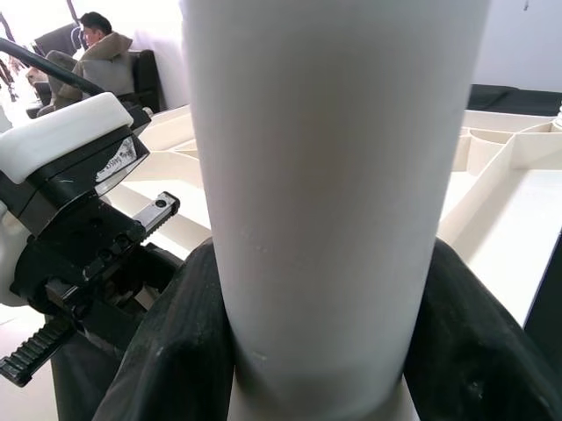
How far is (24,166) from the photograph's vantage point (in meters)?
0.107

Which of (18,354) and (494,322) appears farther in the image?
(18,354)

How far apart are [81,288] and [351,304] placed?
121 mm

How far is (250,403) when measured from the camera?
0.216 feet

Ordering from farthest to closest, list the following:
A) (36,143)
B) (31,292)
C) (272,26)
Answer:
(31,292), (36,143), (272,26)

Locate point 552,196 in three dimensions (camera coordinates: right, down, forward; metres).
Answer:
(0.212, -0.008, 0.273)

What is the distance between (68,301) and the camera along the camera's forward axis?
13.2 centimetres

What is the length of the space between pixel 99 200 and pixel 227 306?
113mm

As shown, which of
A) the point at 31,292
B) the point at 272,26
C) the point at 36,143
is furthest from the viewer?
the point at 31,292

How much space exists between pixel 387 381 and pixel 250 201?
0.040 meters

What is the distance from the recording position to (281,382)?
0.060 meters

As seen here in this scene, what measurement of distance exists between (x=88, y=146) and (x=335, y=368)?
0.331ft

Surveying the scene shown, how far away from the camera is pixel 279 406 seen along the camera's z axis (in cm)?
6.2

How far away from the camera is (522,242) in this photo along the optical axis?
0.233 m

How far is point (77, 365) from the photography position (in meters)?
0.163

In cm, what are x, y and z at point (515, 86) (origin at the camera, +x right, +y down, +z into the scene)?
(33.4, -17.0, 49.8)

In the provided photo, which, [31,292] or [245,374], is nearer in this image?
[245,374]

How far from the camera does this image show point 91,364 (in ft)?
0.534

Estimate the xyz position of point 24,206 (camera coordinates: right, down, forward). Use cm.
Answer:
(-8.7, 0.0, 11.8)

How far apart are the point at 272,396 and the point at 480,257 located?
0.209 m

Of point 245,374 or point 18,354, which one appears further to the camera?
point 18,354

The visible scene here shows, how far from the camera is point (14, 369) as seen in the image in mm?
140

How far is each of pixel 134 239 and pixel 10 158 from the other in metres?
0.054
